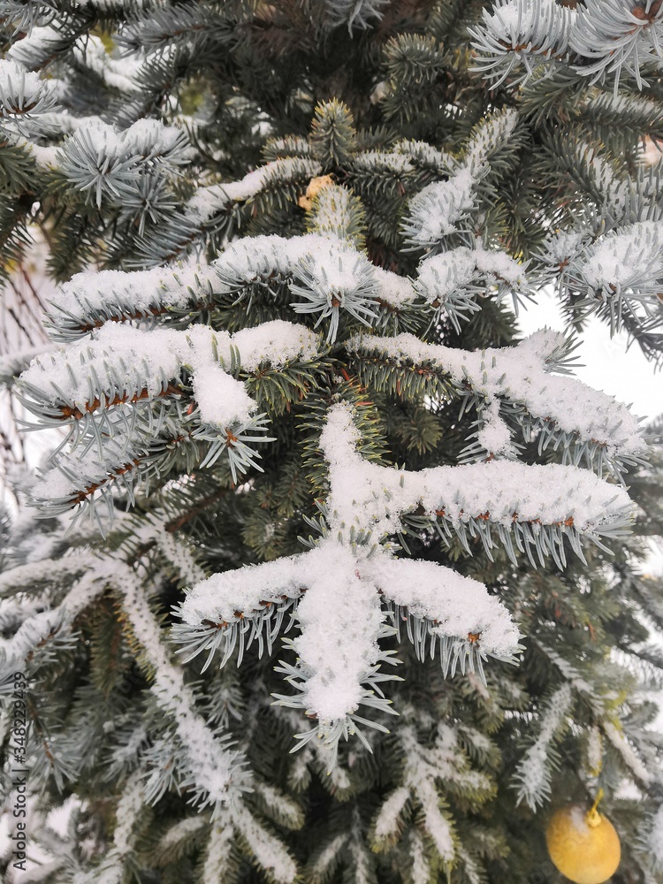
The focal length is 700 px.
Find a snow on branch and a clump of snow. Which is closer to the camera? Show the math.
Snow on branch: at (238, 277), depth ≈ 50.1 cm
Clump of snow: at (350, 612), depth ≈ 39.6 cm
Compare the depths: 39.6 < 50.1
Closer to the camera: clump of snow
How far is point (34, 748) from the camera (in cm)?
67.6
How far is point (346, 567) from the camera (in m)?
0.42
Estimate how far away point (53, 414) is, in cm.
39.6
